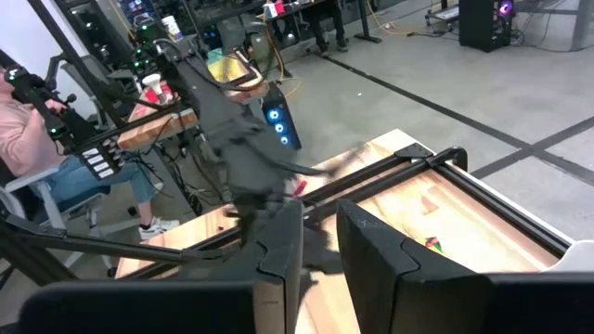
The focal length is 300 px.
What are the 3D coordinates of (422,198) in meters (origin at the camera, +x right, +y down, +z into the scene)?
(0.246, 0.065, 0.581)

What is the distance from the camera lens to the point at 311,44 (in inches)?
187.78

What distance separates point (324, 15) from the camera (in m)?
4.165

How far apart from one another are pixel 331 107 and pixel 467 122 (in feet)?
4.091

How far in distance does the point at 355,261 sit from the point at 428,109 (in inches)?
102.70

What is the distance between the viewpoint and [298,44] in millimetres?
4758

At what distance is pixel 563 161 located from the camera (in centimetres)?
159.9

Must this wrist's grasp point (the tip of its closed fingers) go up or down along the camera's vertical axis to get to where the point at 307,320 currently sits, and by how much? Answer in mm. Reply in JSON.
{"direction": "down", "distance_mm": 218}

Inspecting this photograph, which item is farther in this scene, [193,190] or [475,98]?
[475,98]

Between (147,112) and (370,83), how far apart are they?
2.326 meters

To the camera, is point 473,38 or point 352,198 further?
point 473,38

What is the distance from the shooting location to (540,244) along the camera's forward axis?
0.437m

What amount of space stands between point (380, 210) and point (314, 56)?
4.407 metres

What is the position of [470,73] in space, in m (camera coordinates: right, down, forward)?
(1.578, -0.821, 2.706)

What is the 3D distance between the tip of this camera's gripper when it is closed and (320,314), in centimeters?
40.6

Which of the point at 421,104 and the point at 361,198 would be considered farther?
the point at 421,104

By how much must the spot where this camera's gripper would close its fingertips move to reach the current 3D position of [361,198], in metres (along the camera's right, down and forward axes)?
(0.126, 0.050, 0.515)

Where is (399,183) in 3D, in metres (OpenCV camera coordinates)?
(0.218, 0.039, 0.633)

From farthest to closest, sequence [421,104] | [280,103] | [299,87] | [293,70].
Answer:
1. [293,70]
2. [299,87]
3. [421,104]
4. [280,103]

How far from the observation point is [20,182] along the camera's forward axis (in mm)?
1424

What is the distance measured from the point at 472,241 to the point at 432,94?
242.3 centimetres

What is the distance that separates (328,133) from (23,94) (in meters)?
1.964

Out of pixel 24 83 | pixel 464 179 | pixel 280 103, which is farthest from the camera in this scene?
pixel 280 103

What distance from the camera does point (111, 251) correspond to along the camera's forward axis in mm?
509

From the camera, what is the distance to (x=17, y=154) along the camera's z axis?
4.603 ft

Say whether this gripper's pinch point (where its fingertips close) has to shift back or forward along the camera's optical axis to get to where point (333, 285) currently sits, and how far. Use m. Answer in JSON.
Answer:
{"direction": "forward", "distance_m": 0.381}

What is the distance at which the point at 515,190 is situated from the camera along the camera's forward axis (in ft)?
5.069
